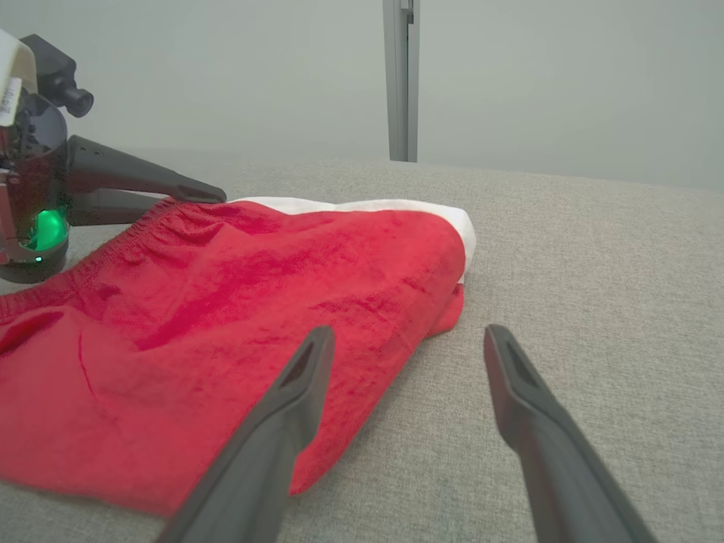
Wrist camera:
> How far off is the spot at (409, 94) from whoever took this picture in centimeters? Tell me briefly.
The depth is 67.8 cm.
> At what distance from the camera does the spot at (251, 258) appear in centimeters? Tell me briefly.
I'd say 20.5 cm.
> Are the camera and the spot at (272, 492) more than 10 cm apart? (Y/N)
N
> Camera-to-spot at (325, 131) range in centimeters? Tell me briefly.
The spot at (325, 131) sits about 77.7 cm away.
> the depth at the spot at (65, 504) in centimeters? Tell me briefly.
Depth: 16.0 cm.
